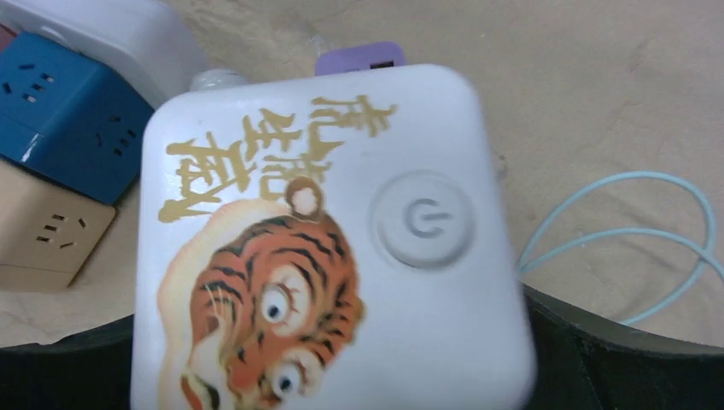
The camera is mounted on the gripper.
**Question:** Is the camera closer to the surface at (x=218, y=328) than to the surface at (x=573, y=245)?
**Answer:** Yes

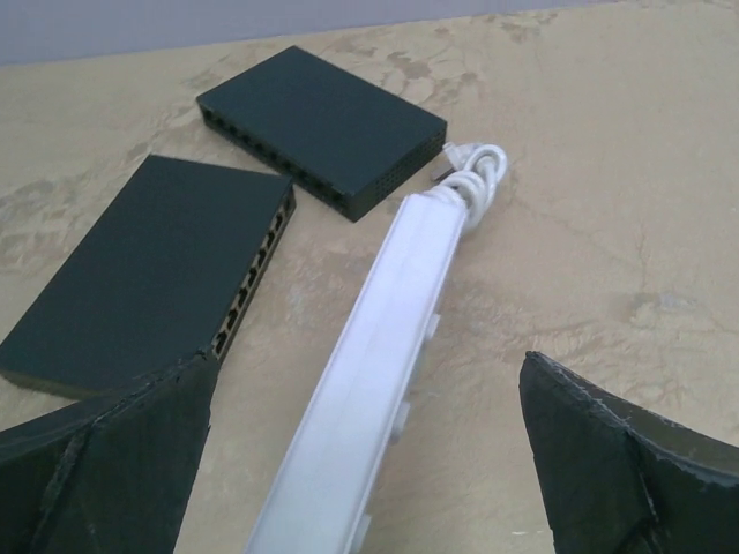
**Question:** Is the camera closer to the surface at (x=315, y=230) than to the surface at (x=512, y=99)?
**Answer:** Yes

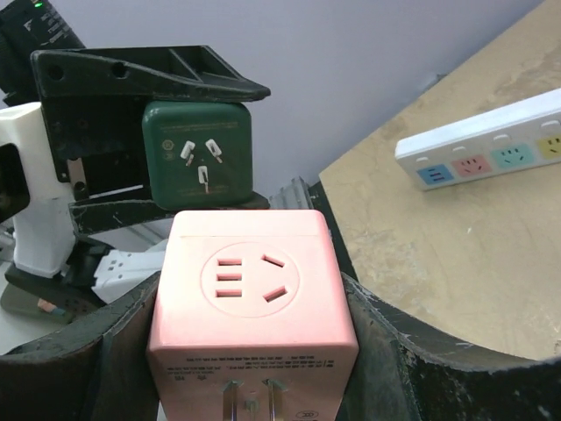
**Question:** Is the camera closer to the surface at (x=250, y=93) than to the surface at (x=470, y=295)?
**Answer:** Yes

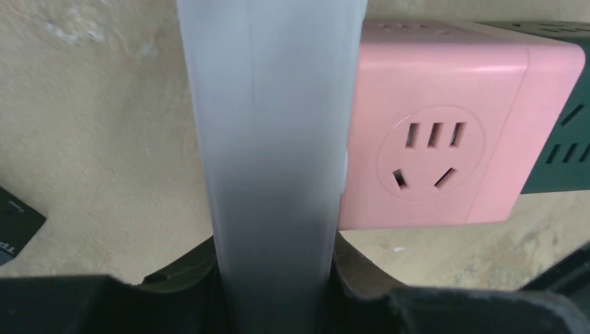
**Question:** Is the camera closer to the surface at (x=135, y=137) than to the surface at (x=348, y=228)?
**Answer:** No

